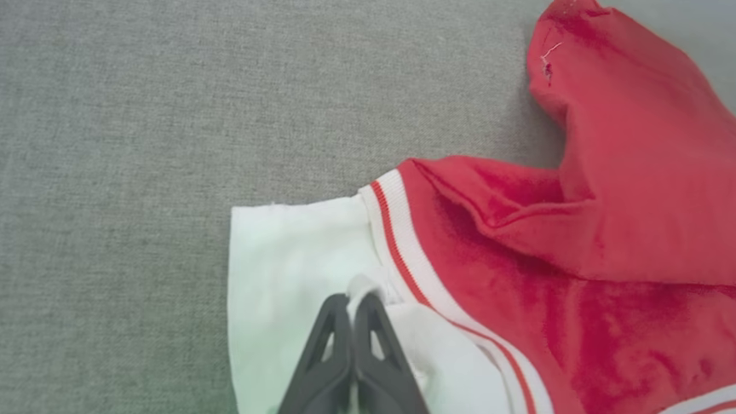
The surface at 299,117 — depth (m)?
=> 0.18 m
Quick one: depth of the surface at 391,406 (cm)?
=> 7 cm
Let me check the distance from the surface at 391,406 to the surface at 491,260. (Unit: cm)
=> 10 cm
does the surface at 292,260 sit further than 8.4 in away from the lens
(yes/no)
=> No
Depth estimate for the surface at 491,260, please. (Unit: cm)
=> 16 cm
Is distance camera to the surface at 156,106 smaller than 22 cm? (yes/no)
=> Yes
